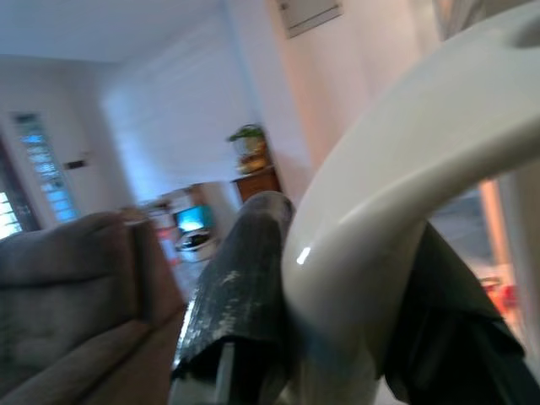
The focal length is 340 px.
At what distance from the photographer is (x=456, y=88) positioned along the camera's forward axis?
61 mm

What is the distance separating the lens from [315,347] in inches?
2.36

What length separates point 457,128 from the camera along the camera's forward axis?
0.184 ft

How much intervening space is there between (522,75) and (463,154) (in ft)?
0.049

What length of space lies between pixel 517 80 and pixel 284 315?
5.3 centimetres

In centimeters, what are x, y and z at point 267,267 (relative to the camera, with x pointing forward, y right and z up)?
(6.2, 0.0, -1.2)

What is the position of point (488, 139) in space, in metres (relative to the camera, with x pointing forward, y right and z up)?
(0.052, 0.033, 0.009)

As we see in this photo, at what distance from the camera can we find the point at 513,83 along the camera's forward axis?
53mm

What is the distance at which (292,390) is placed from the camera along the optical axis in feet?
0.213

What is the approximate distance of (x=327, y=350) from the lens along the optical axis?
6.0 centimetres

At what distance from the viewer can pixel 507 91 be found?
53 mm

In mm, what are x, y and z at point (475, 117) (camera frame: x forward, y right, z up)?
(55, 33, 13)

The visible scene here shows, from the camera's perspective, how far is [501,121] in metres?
0.051

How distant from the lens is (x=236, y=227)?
2.79 inches
